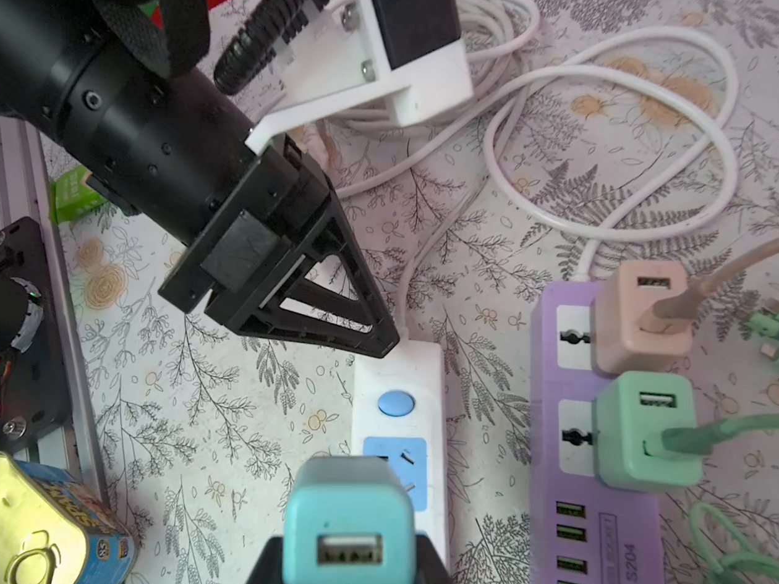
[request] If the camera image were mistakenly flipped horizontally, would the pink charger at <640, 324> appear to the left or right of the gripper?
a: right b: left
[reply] b
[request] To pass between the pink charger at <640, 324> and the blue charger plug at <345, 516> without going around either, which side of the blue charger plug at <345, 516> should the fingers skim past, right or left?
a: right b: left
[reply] a
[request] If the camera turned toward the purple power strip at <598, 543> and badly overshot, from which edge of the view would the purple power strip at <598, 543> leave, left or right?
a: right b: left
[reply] b
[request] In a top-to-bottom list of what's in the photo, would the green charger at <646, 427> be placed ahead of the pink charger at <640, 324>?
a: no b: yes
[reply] a
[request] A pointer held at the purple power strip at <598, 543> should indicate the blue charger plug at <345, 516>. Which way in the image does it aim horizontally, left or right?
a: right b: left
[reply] b
